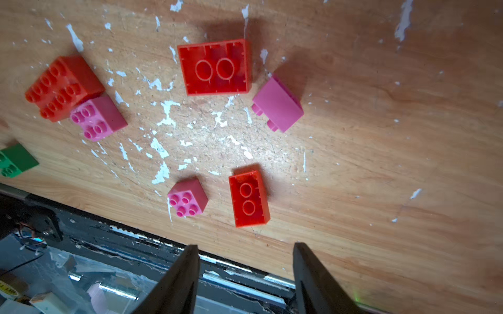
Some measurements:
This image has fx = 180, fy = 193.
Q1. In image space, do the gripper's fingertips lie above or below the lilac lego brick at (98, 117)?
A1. In the frame, the gripper's fingertips are below the lilac lego brick at (98, 117).

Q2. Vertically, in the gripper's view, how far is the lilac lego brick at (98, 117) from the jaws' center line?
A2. Around 42 mm up, I think.

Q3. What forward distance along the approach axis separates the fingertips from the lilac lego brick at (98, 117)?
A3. Around 98 mm to go.

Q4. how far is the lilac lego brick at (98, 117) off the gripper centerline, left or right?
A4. About 140 mm to the left.

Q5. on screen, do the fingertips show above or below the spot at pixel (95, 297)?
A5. The fingertips appear above the spot at pixel (95, 297) in the shot.

